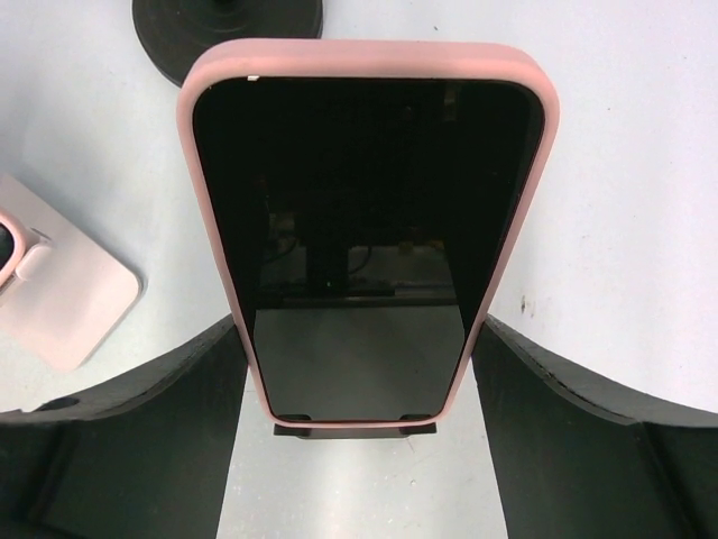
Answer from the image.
The estimated depth of the spot at pixel 434,233 from the camera is 11 cm.
In camera coordinates, the spot at pixel 415,16 has a depth of 28 cm.
The z-distance from the camera to the spot at pixel 387,28 is 28 cm.
The range from the camera to the spot at pixel 371,411 is 17 cm.
Weighing the spot at pixel 366,503 against the spot at pixel 415,76 for camera distance, the nearer is the spot at pixel 415,76.
